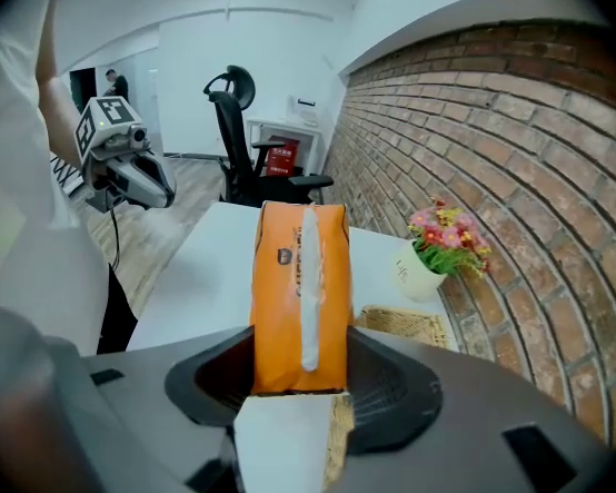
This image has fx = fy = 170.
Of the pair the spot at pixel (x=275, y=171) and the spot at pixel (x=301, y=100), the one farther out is the spot at pixel (x=275, y=171).
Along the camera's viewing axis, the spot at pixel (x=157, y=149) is 2.040 meters out.
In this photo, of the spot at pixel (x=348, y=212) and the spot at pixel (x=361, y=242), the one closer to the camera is the spot at pixel (x=361, y=242).
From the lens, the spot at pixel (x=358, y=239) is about 0.427 meters away.
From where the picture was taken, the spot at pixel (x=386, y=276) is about 0.360 meters away.
